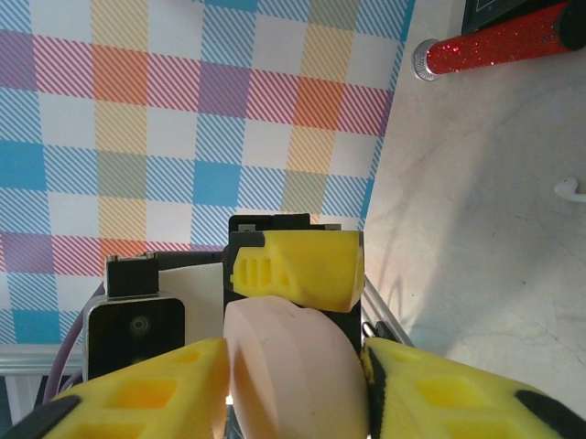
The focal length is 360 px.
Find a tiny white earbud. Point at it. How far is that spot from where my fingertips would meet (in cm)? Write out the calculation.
Where the fingertips would meet: pixel (294, 356), depth ≈ 9.3 cm
Tiny white earbud: pixel (566, 187), depth ≈ 29.5 cm
Ahead = object depth − fingertip depth = 29.5 − 9.3 = 20.2 cm
Right of the fingertips ≈ 22.8 cm
Down from the fingertips ≈ -6.2 cm
Total distance = √(ahead² + right² + down²) = √(20.2² + 22.8² + (-6.2)²) = 31.1 cm
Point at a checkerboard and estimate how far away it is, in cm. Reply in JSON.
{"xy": [159, 119], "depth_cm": 64.3}
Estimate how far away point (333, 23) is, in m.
0.630
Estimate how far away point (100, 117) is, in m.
0.628
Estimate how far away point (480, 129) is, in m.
0.407
